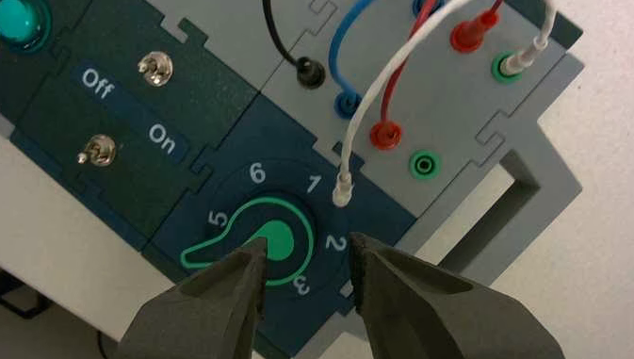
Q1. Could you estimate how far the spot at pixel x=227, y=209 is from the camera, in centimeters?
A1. approximately 20.4 cm

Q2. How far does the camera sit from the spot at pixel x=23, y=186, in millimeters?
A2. approximately 306 mm

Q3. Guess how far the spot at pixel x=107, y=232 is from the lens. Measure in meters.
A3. approximately 0.305 m

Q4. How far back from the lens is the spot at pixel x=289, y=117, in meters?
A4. approximately 0.198 m

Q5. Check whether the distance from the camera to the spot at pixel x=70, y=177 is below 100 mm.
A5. no

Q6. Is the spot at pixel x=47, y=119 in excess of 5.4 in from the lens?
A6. yes

